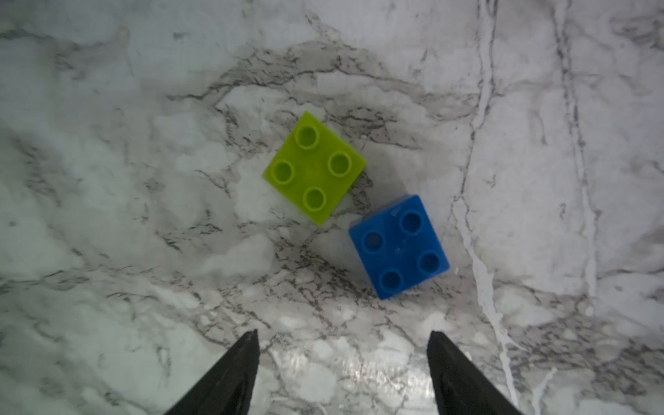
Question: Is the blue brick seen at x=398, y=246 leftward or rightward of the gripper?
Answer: Right

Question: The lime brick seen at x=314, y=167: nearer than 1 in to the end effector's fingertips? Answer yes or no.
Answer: No

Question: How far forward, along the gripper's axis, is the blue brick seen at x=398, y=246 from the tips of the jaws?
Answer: 1.5 cm

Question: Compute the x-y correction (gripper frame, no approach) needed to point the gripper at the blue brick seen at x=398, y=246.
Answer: Right: 2.4 cm, then up: 3.4 cm

